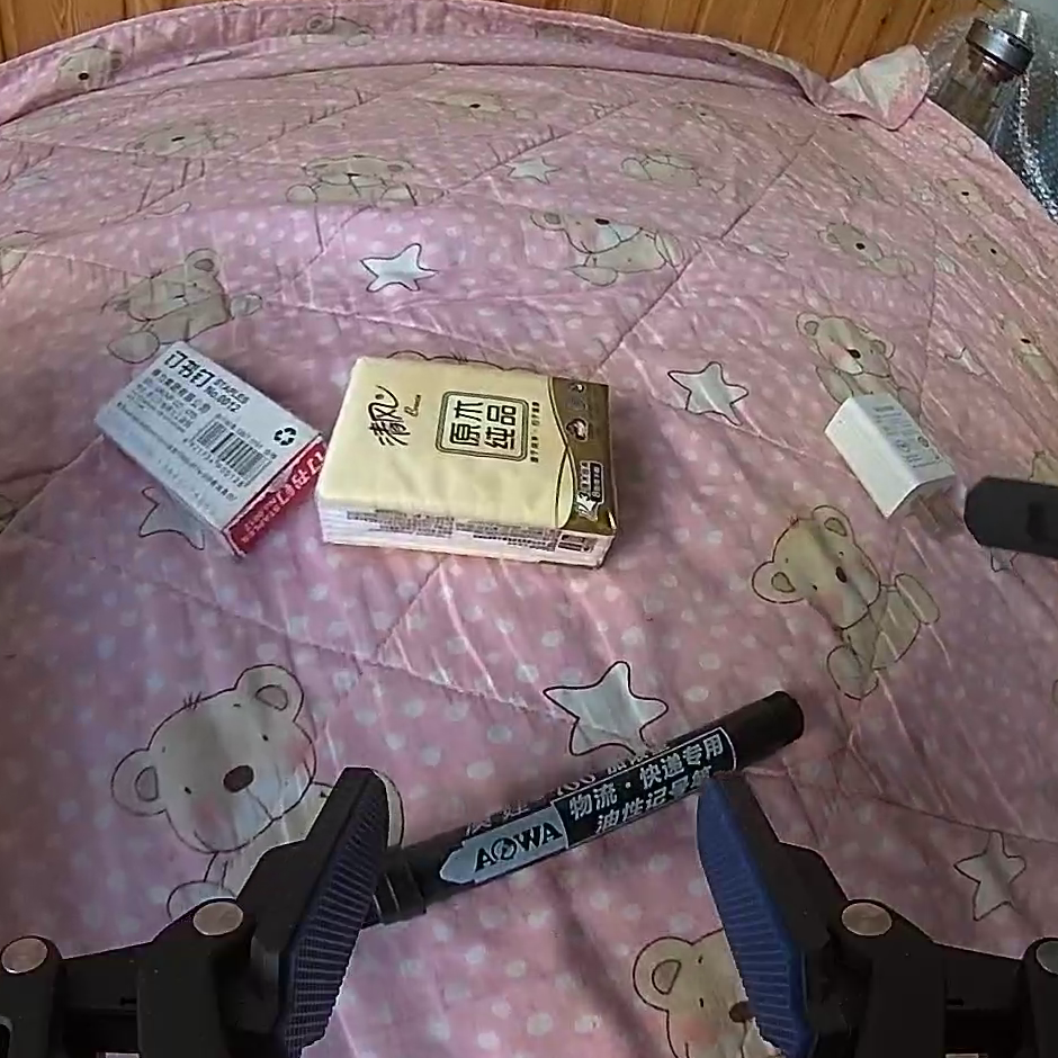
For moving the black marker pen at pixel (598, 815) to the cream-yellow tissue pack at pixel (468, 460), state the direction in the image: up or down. Up
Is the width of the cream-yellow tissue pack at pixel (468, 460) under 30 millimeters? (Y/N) N
